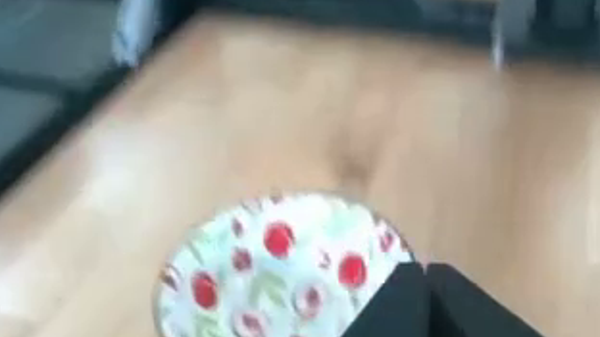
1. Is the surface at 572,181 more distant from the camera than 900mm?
no
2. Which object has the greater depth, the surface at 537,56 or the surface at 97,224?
the surface at 537,56
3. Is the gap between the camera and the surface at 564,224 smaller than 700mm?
yes
